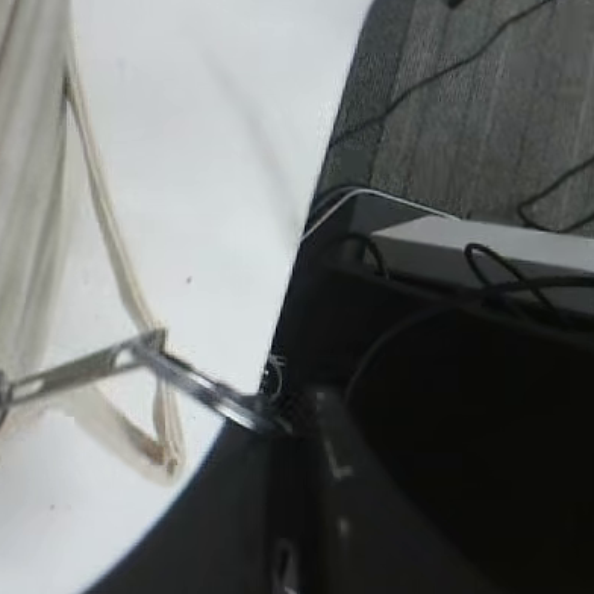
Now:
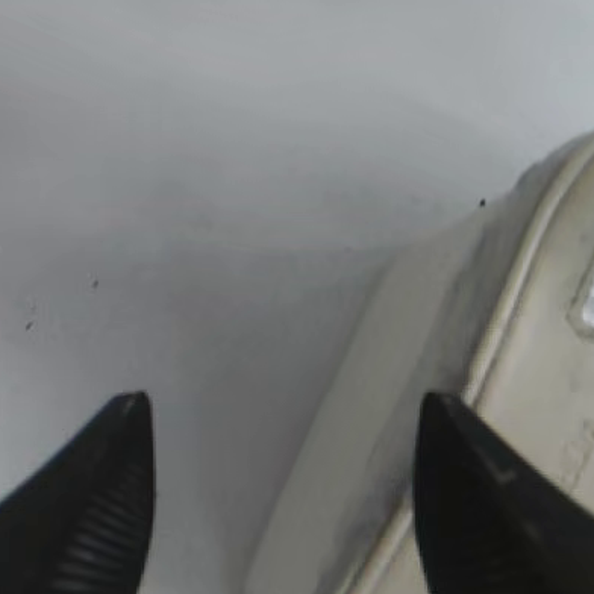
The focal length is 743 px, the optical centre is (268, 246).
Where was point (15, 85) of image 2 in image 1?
out of view
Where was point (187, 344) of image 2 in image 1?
out of view
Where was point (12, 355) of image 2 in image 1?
out of view
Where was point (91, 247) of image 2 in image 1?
out of view
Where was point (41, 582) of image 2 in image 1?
on the gripper
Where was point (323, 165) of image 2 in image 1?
out of view
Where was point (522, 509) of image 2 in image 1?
on the gripper
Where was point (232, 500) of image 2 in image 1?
out of view
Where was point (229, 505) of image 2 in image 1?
out of view
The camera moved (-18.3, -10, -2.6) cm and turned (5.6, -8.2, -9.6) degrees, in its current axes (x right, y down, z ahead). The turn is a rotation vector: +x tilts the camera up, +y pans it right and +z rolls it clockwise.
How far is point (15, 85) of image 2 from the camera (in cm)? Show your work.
Match in image 1: out of view, so can't triangulate
Depth ≈ 31.1 cm
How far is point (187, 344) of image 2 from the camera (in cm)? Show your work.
Match in image 1: out of view, so can't triangulate
Depth ≈ 29.7 cm
